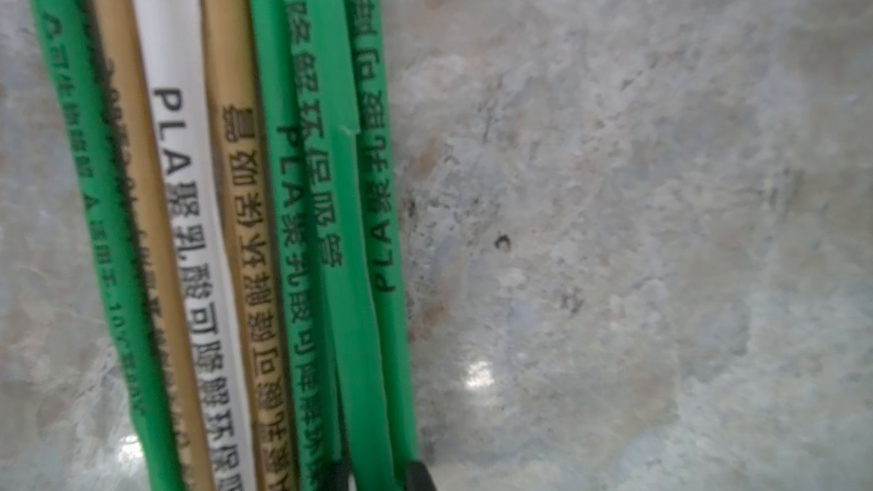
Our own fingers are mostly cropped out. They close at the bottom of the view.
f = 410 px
Expressed in the hand's own frame, the displacement to the green straw at (79, 108) is 57 millimetres to the left, 76 millimetres up and 14 millimetres forward.
